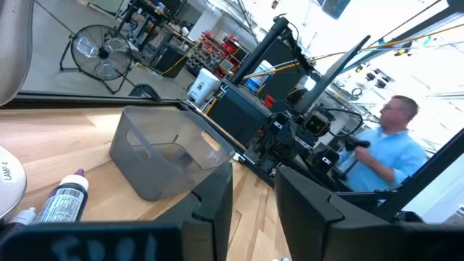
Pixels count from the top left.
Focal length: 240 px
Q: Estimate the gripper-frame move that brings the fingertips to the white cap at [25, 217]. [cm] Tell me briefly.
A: The fingertips need to go 18.9 cm to the left, 8.0 cm down and 6.5 cm forward.
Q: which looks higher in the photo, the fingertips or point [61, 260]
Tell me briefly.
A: In the photo, the fingertips appear higher than point [61, 260].
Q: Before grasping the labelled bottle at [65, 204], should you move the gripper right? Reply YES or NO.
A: NO
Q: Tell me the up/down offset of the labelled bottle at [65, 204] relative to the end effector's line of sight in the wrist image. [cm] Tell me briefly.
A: Shift 8.0 cm down to line up.
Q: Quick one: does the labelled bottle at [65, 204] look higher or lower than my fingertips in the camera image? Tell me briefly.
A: In the camera image, the labelled bottle at [65, 204] appears lower than the fingertips.
